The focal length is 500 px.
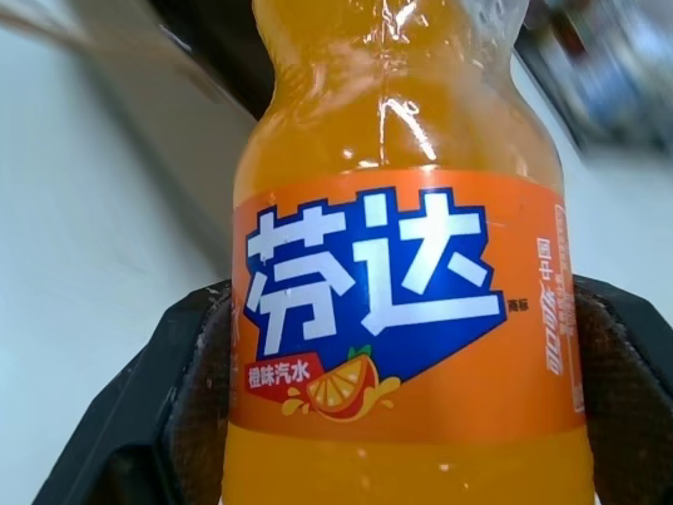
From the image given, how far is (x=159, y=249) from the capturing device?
0.21 m

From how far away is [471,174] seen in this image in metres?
0.07

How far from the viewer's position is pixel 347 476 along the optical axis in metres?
0.07

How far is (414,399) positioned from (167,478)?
33 mm

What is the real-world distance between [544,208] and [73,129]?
215mm

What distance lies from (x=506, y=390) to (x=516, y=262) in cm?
1.8

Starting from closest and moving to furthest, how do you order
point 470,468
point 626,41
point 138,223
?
point 470,468
point 138,223
point 626,41

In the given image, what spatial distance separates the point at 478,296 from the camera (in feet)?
0.22

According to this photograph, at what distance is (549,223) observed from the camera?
0.252 ft

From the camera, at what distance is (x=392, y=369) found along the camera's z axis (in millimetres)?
65

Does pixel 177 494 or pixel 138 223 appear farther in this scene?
pixel 138 223

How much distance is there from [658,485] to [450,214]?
44mm

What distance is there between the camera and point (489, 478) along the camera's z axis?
0.06 meters

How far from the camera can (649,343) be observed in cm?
6.9

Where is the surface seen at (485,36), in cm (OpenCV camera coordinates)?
(2.9, -4.1, 9.3)

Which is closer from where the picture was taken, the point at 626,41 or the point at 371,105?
the point at 371,105

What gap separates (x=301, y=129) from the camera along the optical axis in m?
0.08

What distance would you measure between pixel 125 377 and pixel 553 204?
70 millimetres

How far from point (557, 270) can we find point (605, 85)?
0.53 m

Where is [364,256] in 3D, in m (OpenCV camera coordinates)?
(0.004, 0.001, 0.069)

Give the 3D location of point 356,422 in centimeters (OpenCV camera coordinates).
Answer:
(0.3, 2.3, 6.6)

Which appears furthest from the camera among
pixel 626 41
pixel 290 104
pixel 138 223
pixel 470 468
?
pixel 626 41

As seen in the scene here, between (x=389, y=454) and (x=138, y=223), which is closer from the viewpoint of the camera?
(x=389, y=454)
